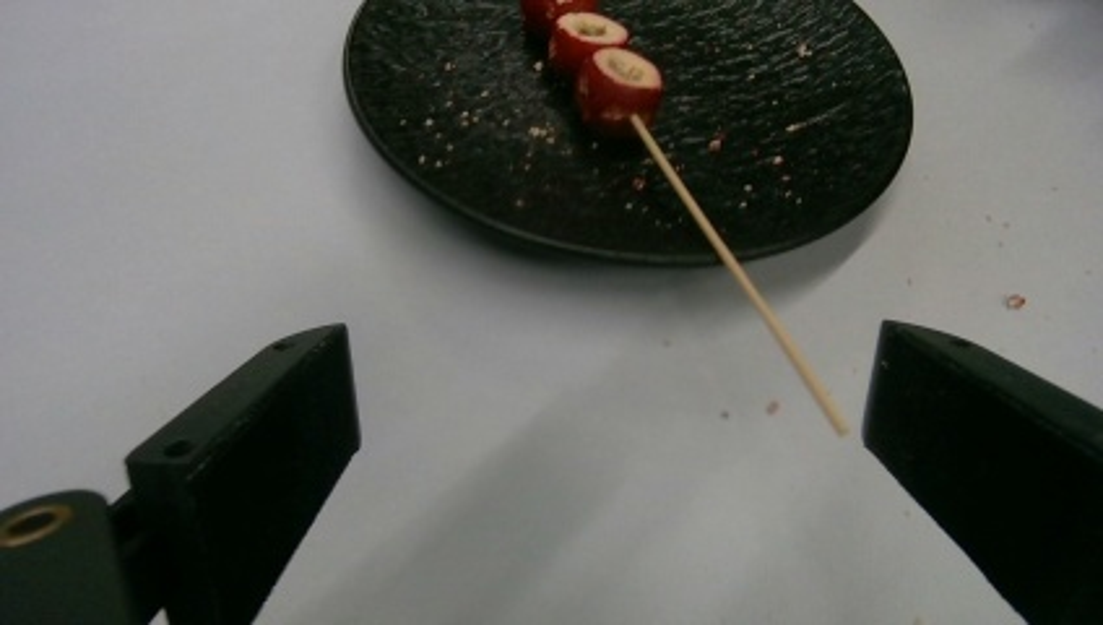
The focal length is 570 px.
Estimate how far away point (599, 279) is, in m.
0.181
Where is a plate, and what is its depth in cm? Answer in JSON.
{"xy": [784, 123], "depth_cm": 20.8}
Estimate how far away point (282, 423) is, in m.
0.072
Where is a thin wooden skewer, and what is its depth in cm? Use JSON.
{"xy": [724, 253], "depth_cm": 15.9}
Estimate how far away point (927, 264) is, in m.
0.192
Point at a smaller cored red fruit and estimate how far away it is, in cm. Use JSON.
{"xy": [617, 84], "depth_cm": 18.5}
